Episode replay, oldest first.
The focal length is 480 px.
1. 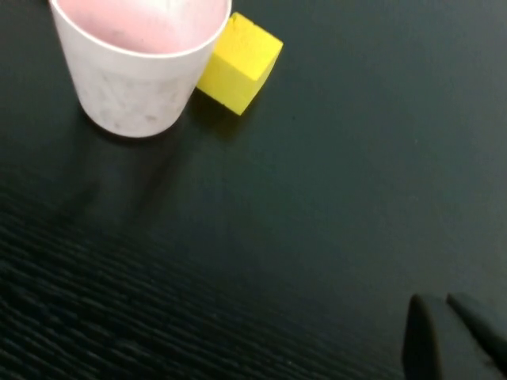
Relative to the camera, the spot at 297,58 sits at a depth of 347 millimeters.
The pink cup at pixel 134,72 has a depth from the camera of 214 millimeters.
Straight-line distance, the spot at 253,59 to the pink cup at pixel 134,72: 97 millimeters.
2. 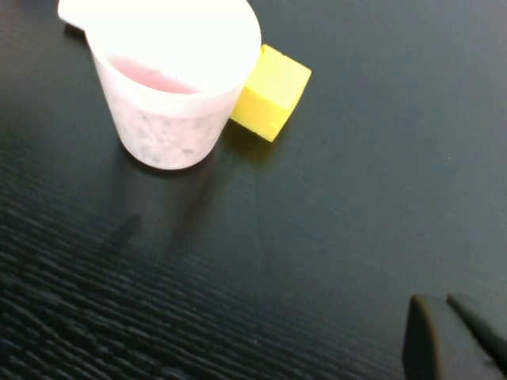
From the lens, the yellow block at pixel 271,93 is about 294 millimeters away.
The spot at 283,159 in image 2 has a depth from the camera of 318 millimeters.
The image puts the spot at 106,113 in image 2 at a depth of 303 millimeters.
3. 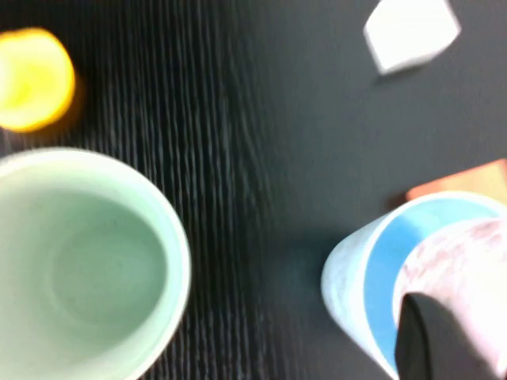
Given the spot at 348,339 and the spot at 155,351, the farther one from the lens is the spot at 348,339.
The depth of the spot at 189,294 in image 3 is 264 millimeters.
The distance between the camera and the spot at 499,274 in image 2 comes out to 317 millimeters.
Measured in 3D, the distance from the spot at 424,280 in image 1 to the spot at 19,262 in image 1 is 236 millimeters.
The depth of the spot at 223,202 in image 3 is 271 millimeters.
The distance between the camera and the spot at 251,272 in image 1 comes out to 275 millimeters.
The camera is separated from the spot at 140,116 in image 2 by 236 millimeters.
